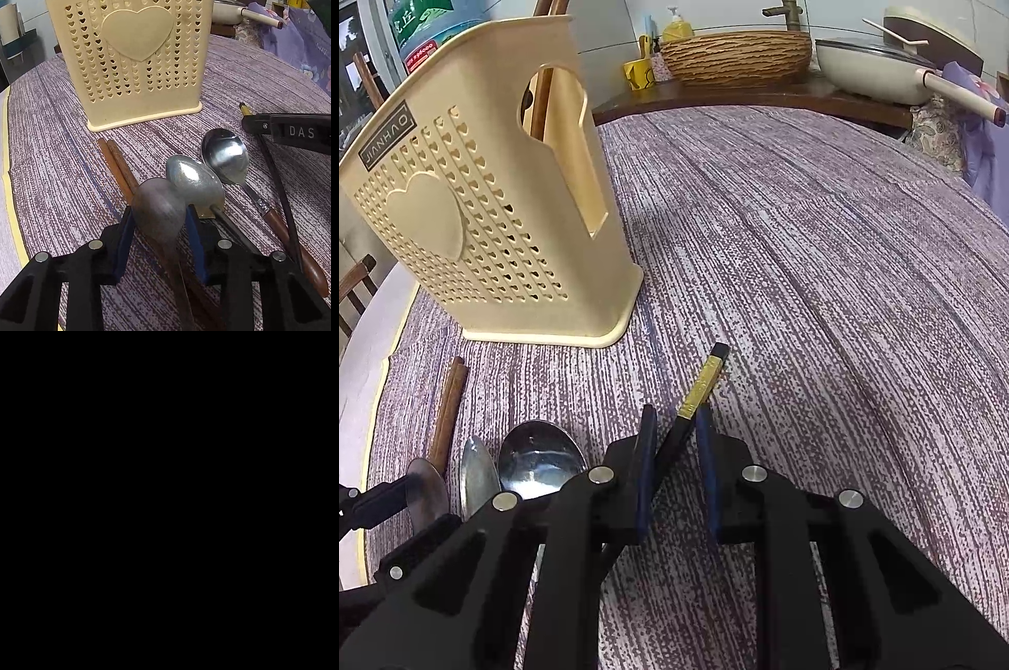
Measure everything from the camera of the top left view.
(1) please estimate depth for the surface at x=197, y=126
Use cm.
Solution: 18.7
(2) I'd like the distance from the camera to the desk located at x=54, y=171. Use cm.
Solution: 15.5
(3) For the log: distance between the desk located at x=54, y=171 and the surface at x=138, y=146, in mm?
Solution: 86
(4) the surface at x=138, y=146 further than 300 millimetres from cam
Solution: no
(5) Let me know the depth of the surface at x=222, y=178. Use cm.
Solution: 14.1
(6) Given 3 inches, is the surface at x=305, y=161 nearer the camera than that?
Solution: no
